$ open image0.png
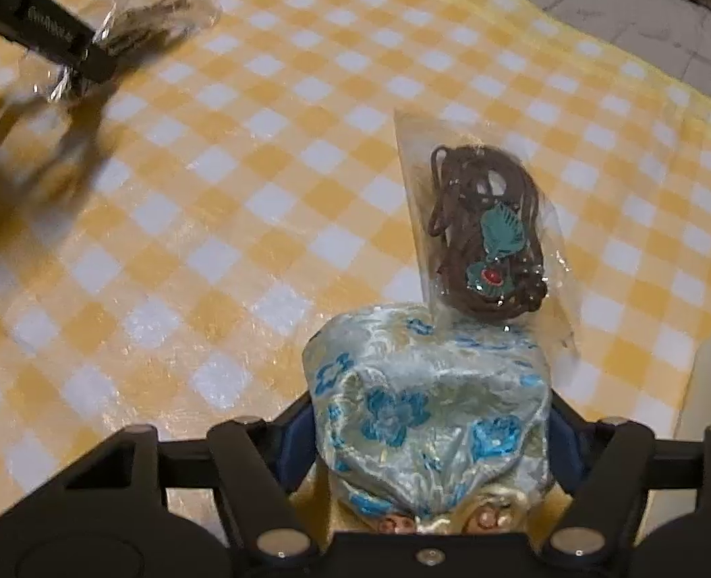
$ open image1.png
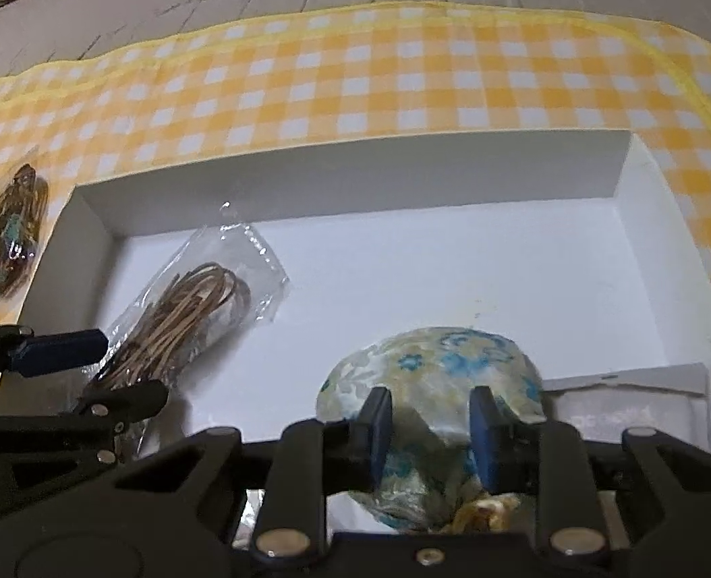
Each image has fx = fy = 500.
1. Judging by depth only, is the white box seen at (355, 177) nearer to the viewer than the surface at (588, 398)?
nope
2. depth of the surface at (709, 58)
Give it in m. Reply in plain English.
The surface at (709, 58) sits about 0.294 meters away.
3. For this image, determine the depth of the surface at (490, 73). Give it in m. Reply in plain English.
0.321 meters, roughly.
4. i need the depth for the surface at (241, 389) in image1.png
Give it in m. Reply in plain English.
Roughly 0.230 meters from the viewpoint.
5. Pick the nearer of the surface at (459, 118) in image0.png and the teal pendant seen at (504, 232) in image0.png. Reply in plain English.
That's the teal pendant seen at (504, 232) in image0.png.
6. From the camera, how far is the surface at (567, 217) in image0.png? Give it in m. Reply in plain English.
Approximately 0.236 meters.
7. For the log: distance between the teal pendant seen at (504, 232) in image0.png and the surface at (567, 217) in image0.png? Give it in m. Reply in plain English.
~0.048 meters
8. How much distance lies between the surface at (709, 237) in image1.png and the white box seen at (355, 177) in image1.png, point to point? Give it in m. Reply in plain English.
Straight line: 0.201 meters.
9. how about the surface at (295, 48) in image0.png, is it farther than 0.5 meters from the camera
nope
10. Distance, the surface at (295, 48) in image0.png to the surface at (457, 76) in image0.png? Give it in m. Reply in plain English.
It's about 0.107 meters.
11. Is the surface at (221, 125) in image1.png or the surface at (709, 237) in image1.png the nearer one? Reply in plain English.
The nearer one is the surface at (709, 237) in image1.png.
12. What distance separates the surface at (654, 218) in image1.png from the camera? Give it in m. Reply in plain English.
I'd estimate 0.212 meters.
